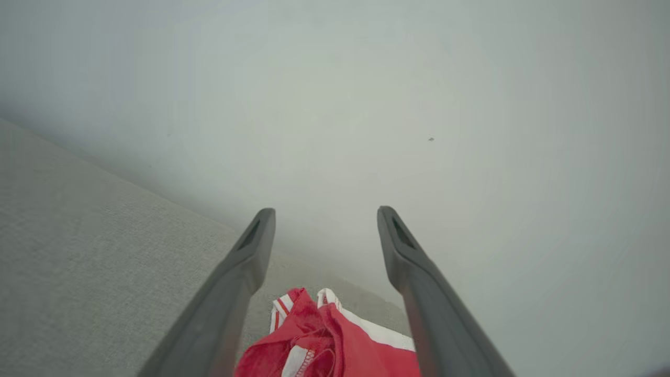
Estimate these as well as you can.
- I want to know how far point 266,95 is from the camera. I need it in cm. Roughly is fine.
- 39 cm, roughly.
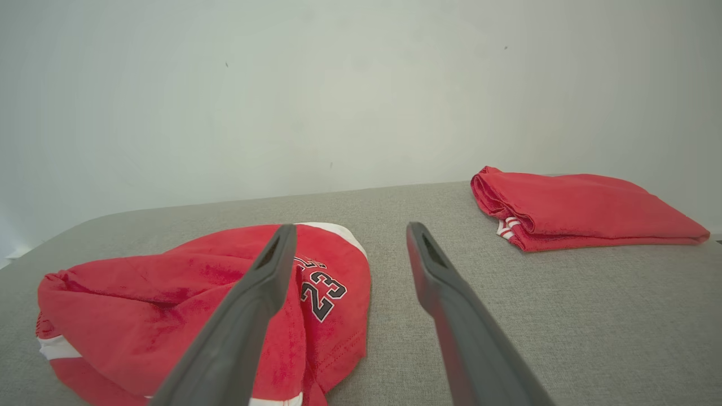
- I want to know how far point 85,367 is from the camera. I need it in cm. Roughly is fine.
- 22 cm, roughly.
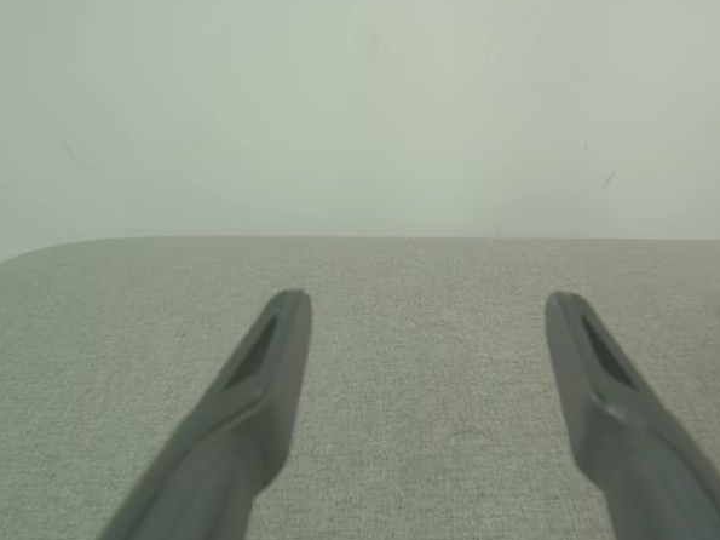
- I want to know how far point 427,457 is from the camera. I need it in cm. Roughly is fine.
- 26 cm, roughly.
